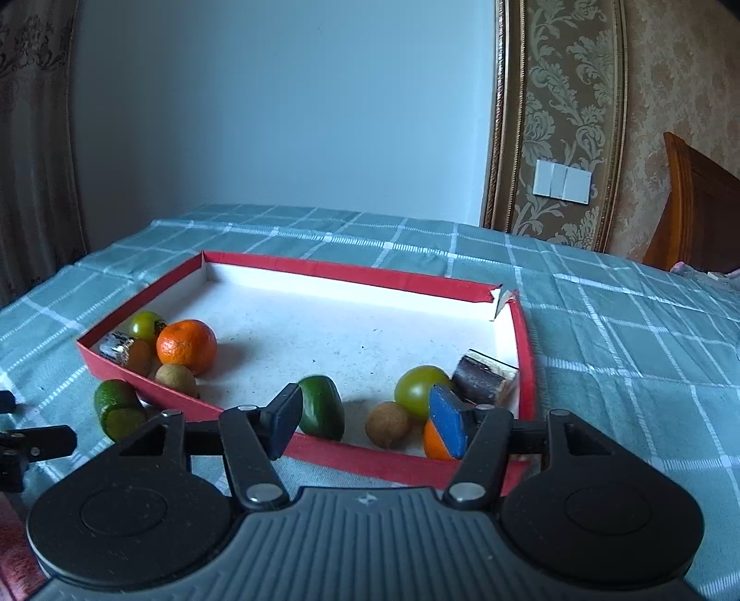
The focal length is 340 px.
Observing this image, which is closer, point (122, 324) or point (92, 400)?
point (92, 400)

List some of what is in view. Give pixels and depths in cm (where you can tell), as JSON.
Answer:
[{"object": "green fruit chunk", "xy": [321, 407], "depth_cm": 16.3}, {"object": "shallow red box", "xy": [351, 455], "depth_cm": 15.5}, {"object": "wooden headboard", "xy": [698, 208]}, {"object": "mandarin", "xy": [187, 346], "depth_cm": 21.1}, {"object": "light switch", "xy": [562, 180], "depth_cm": 72.2}]

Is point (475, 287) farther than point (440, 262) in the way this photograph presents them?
No

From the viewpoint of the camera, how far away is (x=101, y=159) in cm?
74.8

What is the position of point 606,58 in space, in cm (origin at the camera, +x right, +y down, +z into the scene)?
(62.5, -65.3, 55.3)

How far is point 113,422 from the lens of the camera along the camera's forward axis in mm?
157

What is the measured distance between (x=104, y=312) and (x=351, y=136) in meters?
0.68

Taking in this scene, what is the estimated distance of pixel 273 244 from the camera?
470mm

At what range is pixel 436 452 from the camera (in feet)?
0.52

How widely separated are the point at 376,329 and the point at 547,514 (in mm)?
244

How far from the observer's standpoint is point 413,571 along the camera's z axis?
0.126ft

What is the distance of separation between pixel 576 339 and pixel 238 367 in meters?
0.30

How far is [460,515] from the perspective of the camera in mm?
49

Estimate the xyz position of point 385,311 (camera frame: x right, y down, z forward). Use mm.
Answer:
(17, 3, 310)

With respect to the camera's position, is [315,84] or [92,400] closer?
[92,400]

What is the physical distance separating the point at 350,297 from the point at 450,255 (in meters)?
0.19

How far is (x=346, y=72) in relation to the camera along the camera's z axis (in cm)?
68.7

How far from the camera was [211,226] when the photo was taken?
0.55 metres
